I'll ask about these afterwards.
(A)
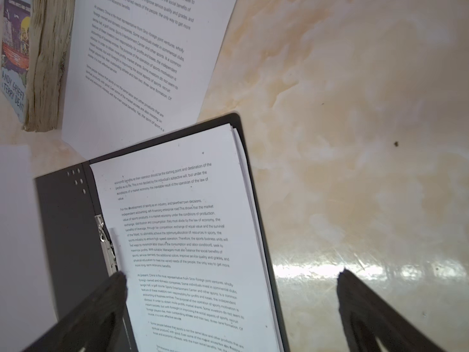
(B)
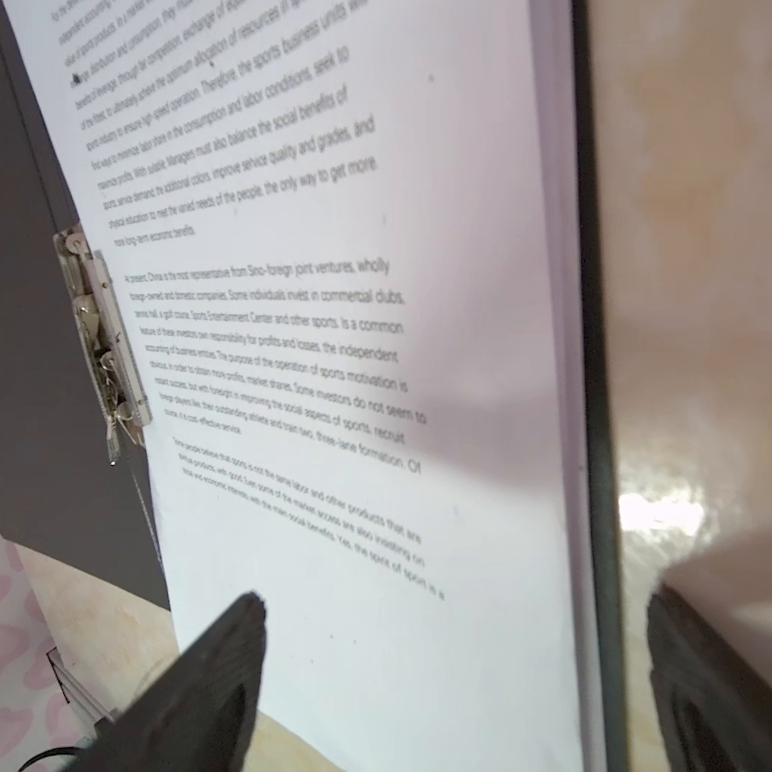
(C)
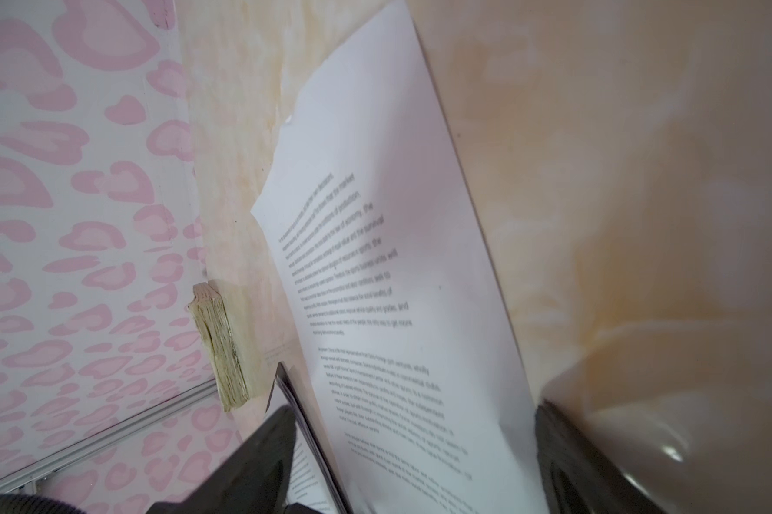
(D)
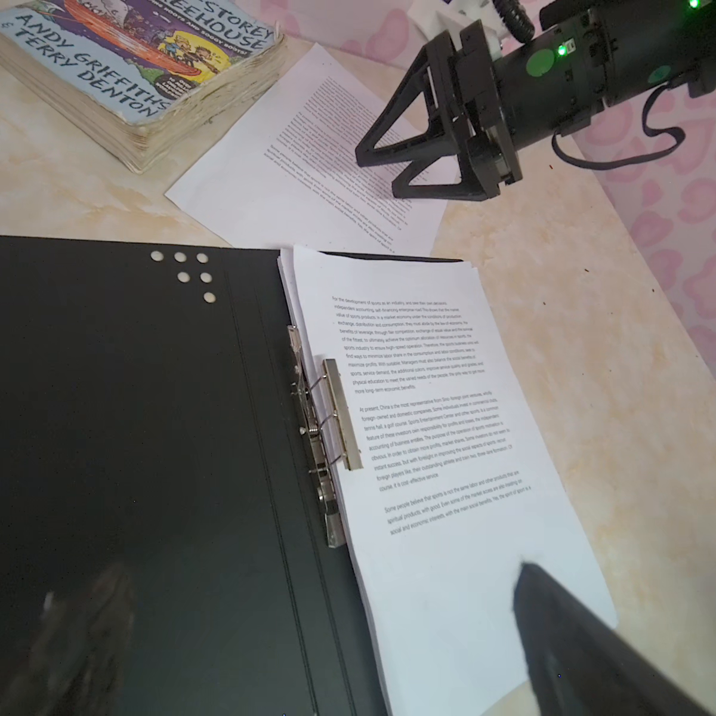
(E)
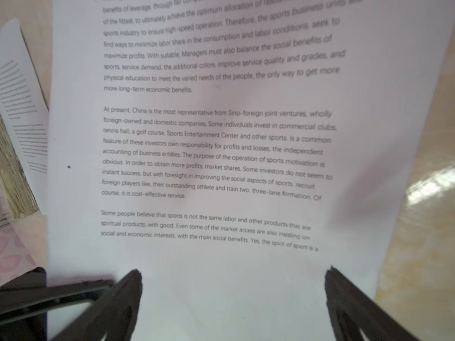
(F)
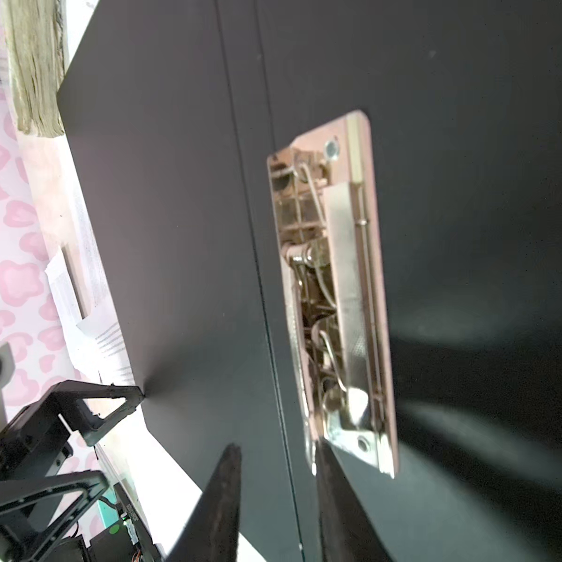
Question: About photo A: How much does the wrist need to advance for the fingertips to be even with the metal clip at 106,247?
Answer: Along where the gripper points, the separation between its tips and the metal clip at 106,247 is 0.15 metres.

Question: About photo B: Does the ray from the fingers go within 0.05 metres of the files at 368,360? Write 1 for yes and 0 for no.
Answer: 1

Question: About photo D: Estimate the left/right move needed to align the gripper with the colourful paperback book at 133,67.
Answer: I need to move sideways to line up with the colourful paperback book at 133,67, and the move is 0.13 metres to the left.

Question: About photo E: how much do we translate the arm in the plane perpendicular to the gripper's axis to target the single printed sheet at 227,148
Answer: Aiming the tool tip at the single printed sheet at 227,148 without moving forward requires 0.00 metres to the left and 0.04 metres up.

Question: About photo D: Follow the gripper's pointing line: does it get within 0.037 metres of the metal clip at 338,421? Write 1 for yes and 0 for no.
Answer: 0

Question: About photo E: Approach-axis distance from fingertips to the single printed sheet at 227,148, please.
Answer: Measured along the approach axis, the fingertips are short of the single printed sheet at 227,148 by 0.06 metres.

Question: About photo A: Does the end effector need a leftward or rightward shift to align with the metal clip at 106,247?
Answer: Relative to the gripper, the metal clip at 106,247 is on the left.

